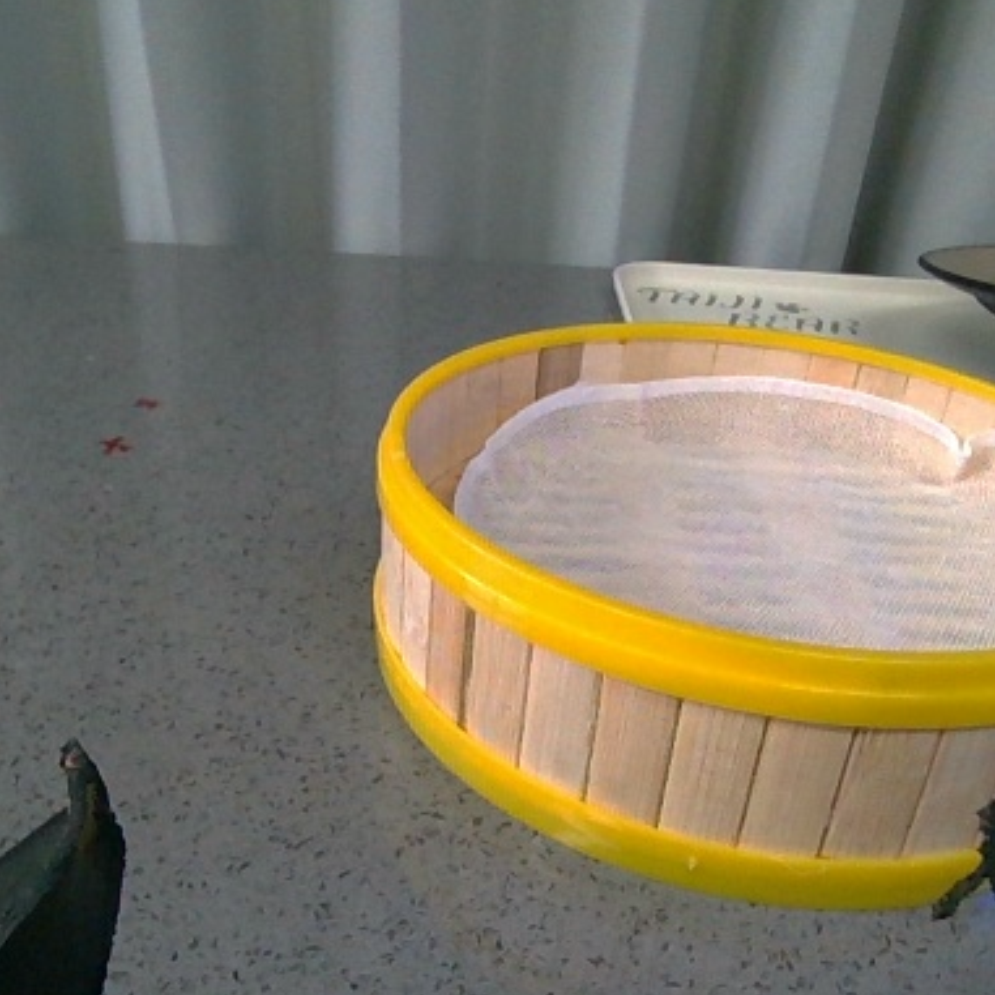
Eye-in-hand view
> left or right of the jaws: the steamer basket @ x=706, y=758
right
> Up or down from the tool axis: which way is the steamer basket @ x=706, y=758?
down
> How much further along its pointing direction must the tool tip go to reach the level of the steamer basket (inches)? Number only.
3.8
